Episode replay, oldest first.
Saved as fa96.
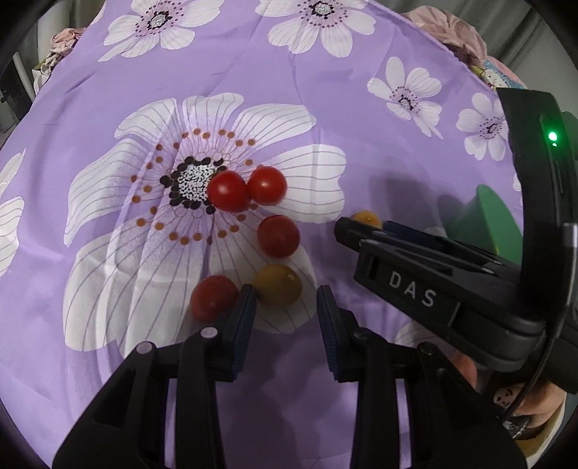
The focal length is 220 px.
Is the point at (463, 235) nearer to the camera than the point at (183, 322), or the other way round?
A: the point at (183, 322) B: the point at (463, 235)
A
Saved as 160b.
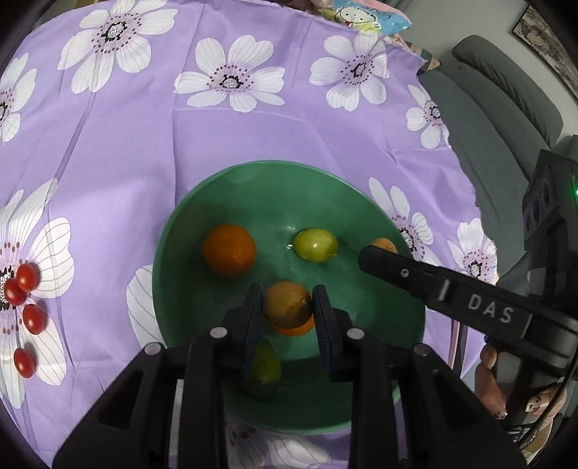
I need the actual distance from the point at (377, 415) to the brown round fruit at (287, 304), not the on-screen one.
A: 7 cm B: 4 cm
A
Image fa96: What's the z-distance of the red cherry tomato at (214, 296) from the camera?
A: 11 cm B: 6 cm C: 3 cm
A
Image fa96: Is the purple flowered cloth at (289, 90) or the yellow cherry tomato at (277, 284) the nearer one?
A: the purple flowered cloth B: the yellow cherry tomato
B
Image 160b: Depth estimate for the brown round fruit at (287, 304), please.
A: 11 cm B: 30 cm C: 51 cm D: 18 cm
A
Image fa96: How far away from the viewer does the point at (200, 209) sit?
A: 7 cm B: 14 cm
B
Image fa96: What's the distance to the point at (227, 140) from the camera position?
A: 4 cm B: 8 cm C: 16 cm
C
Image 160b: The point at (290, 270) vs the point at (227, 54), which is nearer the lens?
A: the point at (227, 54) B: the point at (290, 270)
B
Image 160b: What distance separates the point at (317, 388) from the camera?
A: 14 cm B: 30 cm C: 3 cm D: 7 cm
A
